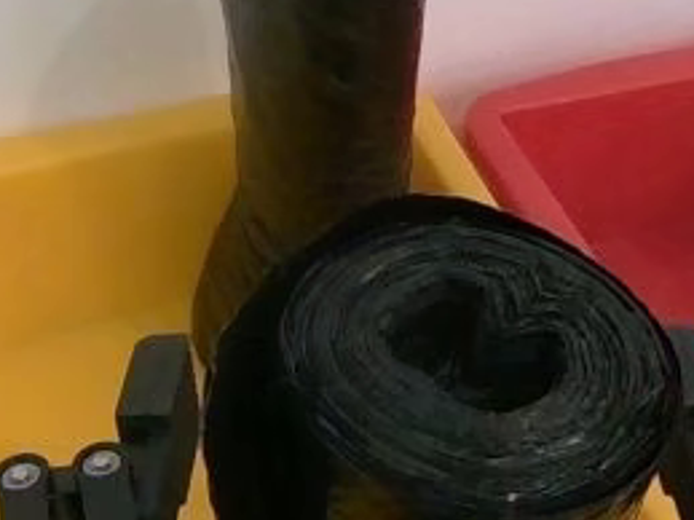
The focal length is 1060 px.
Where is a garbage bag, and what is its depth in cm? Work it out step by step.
Pixel: (440, 406)
Opposite edges: (207, 414), (677, 379)
Size in pixels = sqrt((677 - 207)^2 + (414 - 379)^2) = 471 px
Physical size ≈ 6.4 cm
Depth = focal length * physical size / size in pixels = 1060 * 6.4 / 471 = 14.4 cm
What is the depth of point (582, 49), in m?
0.35
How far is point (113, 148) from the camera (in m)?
0.30
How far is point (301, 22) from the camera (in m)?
0.21
